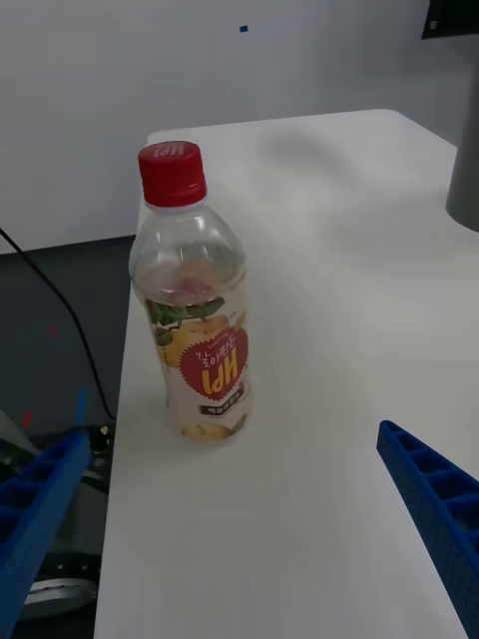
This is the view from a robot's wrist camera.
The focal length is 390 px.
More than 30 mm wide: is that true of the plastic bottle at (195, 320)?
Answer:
Yes
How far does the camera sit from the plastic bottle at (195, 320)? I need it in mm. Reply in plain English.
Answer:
Somewhere near 215 mm.
